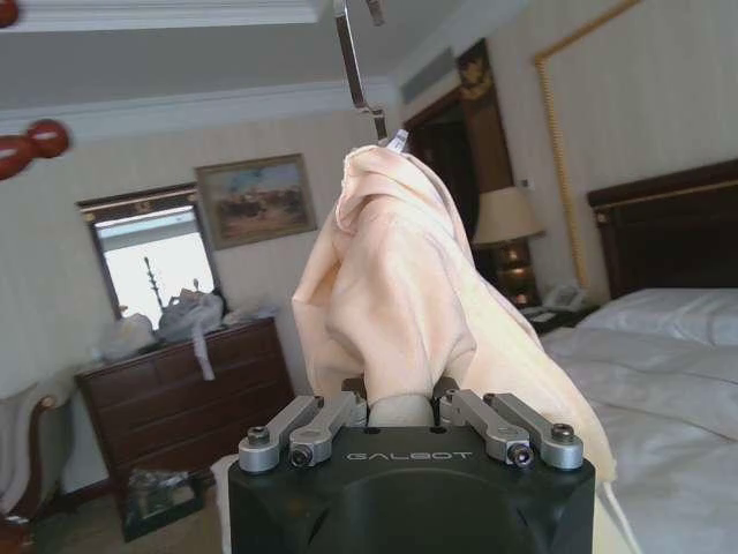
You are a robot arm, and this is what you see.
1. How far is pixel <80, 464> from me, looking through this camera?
296.8 cm
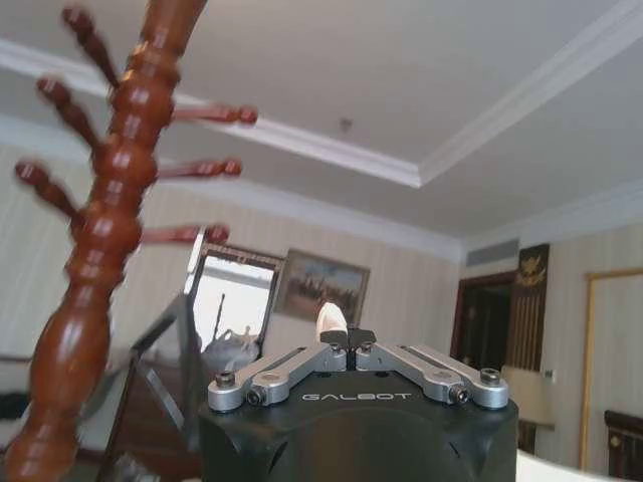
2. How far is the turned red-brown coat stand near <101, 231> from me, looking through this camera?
50.1 cm
